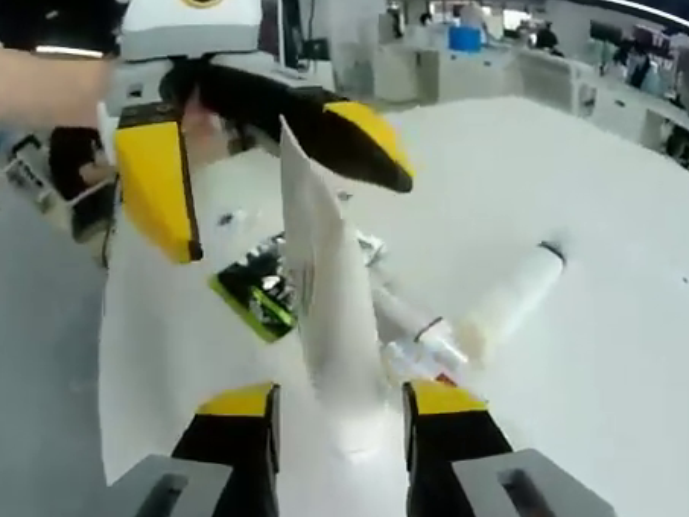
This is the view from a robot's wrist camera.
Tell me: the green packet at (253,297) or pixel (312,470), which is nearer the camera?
pixel (312,470)
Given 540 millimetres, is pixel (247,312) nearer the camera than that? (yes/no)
yes
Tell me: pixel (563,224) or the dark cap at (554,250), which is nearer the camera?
dark cap at (554,250)
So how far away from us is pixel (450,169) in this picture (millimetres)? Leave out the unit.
471
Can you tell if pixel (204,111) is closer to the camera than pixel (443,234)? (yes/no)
yes
